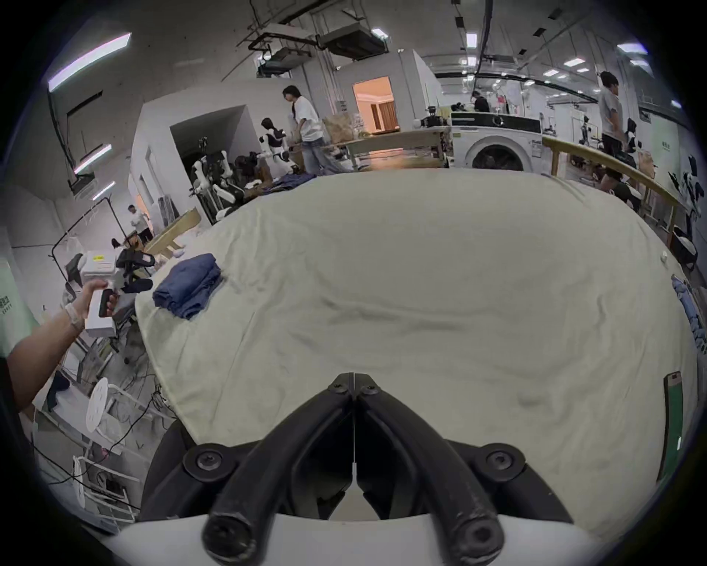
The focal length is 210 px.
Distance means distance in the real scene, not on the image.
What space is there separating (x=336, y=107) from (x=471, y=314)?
6612 mm

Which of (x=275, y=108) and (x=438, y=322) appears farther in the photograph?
(x=275, y=108)

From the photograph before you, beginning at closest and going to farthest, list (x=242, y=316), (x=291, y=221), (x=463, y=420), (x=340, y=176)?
(x=463, y=420) → (x=242, y=316) → (x=291, y=221) → (x=340, y=176)

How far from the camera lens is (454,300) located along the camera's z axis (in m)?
0.238

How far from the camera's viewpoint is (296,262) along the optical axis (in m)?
0.388

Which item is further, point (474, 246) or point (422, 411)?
point (474, 246)

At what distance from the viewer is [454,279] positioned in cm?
26.7

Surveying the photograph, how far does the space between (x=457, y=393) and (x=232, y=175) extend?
367.8cm

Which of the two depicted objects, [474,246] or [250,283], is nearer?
[474,246]

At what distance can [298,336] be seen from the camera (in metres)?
0.250

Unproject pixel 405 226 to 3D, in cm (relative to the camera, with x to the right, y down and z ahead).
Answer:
(10.5, -11.6, 40.8)

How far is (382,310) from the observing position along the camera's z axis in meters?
0.254

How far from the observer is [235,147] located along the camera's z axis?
13.327 feet

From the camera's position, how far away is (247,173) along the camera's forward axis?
380.2 cm

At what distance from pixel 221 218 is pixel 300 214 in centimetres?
265.4

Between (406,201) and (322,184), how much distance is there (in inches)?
22.00

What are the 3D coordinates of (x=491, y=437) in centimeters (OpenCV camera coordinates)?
(11.4, 12.8, 11.7)

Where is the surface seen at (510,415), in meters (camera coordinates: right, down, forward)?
(0.137, 0.115, 0.124)

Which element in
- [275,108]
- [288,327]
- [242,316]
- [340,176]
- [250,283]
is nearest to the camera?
[288,327]

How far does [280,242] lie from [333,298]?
272 mm

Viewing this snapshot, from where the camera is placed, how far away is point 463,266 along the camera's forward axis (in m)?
0.281

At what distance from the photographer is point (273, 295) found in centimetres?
32.6

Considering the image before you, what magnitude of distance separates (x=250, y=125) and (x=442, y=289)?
18.256 feet
